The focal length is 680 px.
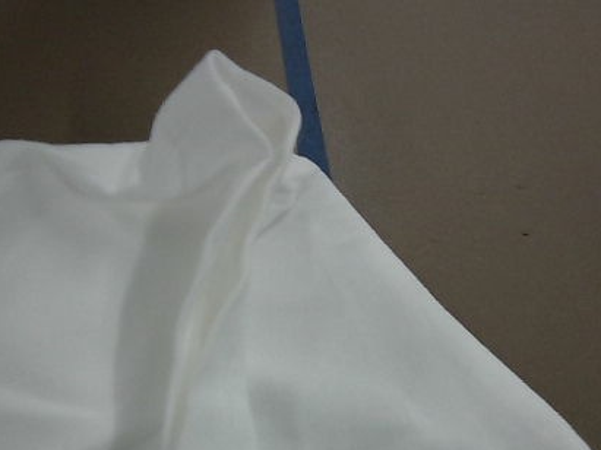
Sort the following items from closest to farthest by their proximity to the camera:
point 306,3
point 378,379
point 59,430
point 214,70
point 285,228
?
point 59,430 < point 378,379 < point 285,228 < point 214,70 < point 306,3

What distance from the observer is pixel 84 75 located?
0.761 feet

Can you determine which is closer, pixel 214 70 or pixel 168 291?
pixel 168 291

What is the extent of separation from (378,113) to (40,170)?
120 mm

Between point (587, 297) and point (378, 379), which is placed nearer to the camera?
point (378, 379)

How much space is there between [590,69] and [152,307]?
223mm

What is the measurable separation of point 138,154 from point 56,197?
0.097 feet

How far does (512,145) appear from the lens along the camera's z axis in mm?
262

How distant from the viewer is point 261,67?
9.94 inches

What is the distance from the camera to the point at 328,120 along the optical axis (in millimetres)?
247

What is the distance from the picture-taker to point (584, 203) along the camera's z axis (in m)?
0.254

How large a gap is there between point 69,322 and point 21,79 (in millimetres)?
89

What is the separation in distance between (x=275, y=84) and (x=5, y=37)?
3.64 inches

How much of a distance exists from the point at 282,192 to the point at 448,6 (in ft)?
0.445

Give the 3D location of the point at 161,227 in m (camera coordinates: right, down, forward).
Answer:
(-0.042, 0.001, 0.206)

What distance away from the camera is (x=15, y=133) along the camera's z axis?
0.700 feet

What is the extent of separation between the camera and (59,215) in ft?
0.657

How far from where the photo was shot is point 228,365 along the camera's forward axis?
0.187 metres

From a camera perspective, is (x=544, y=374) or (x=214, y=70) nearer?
(x=544, y=374)

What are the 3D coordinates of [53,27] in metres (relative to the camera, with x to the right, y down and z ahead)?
(-0.086, -0.069, 0.240)

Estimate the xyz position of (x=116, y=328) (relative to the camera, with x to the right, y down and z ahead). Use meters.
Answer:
(-0.050, 0.028, 0.186)

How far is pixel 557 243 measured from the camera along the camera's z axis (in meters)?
0.241

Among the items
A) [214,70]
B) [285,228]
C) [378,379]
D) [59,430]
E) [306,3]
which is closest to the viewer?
[59,430]
